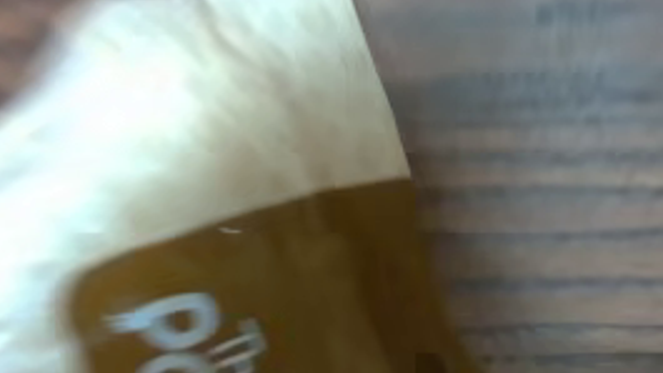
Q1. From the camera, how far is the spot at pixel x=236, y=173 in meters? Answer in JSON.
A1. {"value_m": 0.137}

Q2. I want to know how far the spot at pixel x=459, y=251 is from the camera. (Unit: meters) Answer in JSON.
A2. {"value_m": 0.168}

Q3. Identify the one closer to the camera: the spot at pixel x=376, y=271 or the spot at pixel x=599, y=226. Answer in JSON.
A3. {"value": "spot at pixel x=376, y=271"}

